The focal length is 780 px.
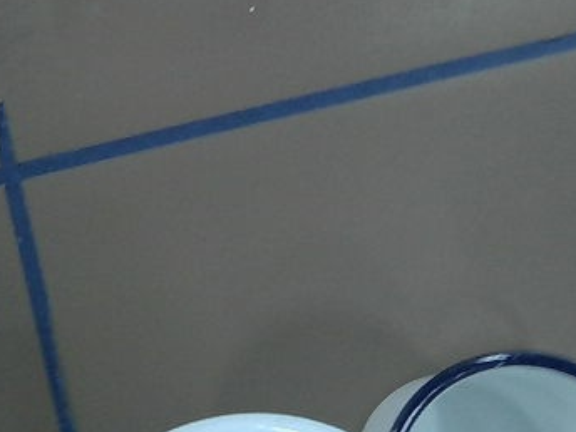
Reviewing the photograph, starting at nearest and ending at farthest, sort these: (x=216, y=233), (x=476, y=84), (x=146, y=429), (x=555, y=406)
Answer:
(x=555, y=406) < (x=146, y=429) < (x=216, y=233) < (x=476, y=84)

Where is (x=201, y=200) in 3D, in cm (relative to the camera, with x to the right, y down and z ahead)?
(-4.5, -0.8, 40.8)

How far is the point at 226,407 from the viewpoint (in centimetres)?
38.5

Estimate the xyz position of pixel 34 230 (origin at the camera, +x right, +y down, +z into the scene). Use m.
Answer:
(-0.132, 0.007, 0.397)

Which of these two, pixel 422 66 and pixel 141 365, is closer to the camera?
pixel 141 365

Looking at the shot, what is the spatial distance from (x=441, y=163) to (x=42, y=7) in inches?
9.12

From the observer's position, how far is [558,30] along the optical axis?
0.444 meters

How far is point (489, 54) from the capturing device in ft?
1.437

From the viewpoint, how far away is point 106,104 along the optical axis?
415 mm

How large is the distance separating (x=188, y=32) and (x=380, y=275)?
0.167 meters

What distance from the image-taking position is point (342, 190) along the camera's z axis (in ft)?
1.362

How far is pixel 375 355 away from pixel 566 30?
0.676 feet

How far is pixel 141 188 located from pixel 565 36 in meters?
0.243

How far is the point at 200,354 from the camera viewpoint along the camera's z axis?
0.390 m

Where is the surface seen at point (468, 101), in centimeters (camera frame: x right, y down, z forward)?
(9.5, -6.1, 43.1)

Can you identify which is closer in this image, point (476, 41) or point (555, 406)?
point (555, 406)

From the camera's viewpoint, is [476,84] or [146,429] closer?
[146,429]

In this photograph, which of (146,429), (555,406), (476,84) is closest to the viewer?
(555,406)

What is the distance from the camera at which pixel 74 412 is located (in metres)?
0.378

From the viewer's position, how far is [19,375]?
14.95 inches

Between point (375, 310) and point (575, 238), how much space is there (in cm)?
11.1

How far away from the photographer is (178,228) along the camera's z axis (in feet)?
1.324

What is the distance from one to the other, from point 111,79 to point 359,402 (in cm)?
21.5
